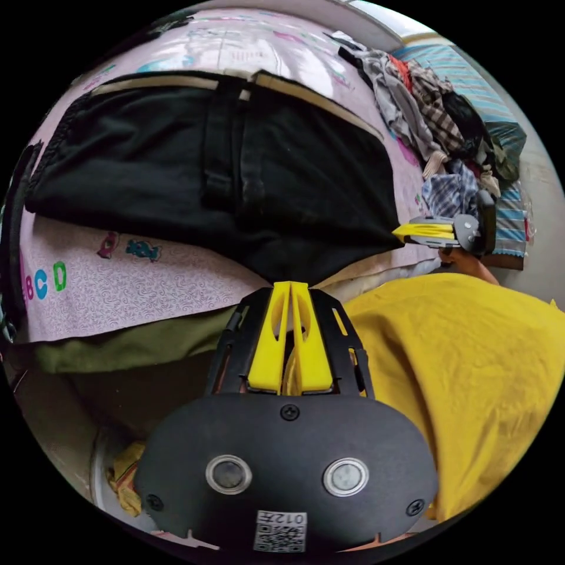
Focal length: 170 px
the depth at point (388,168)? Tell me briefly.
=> Estimated at 26.9 centimeters.
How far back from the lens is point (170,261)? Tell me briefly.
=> Its depth is about 17.1 centimeters.
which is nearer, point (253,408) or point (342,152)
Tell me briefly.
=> That would be point (253,408).
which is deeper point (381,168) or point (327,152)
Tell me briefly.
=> It's point (381,168).
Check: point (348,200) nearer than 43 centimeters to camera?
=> Yes.
